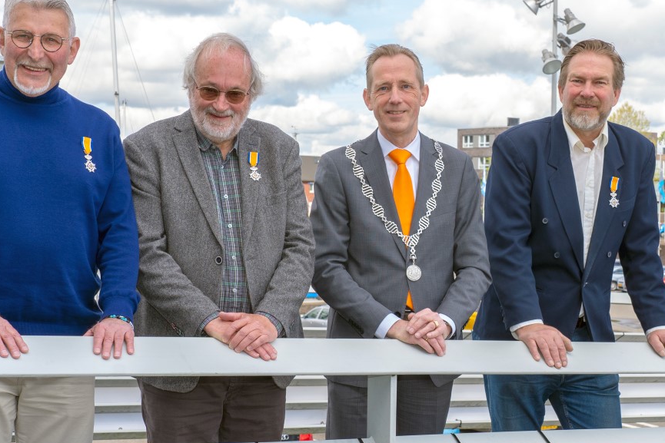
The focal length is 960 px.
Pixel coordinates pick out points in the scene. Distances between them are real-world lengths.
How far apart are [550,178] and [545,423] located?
7.74 ft

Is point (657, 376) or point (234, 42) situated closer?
point (234, 42)

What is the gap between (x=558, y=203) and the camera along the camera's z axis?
3421 mm

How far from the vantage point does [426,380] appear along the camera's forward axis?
3.19 m

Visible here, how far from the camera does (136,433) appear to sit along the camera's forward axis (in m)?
4.97

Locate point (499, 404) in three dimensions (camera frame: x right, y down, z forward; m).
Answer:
(0.59, 0.65, 3.36)

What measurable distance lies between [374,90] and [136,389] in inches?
85.6

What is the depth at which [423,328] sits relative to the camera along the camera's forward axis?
2.59m

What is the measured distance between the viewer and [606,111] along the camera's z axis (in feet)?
11.4

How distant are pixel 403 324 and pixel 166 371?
2.74 feet

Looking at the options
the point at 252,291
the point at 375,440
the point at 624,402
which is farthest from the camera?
the point at 624,402

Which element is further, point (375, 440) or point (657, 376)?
point (657, 376)

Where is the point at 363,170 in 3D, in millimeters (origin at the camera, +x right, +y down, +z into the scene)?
(112, -184, 3456)

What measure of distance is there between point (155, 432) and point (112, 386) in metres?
1.94

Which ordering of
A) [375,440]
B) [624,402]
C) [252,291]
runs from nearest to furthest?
[375,440] < [252,291] < [624,402]

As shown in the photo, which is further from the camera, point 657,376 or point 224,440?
point 657,376

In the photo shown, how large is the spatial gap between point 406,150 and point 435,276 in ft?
1.58

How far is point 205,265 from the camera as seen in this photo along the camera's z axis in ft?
10.0

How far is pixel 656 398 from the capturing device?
606 centimetres

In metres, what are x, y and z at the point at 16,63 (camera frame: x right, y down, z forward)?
(-0.90, -0.45, 2.88)

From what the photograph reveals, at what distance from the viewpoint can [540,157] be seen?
11.4 ft

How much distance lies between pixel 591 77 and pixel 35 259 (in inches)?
78.5

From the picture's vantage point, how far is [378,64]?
3.54 metres
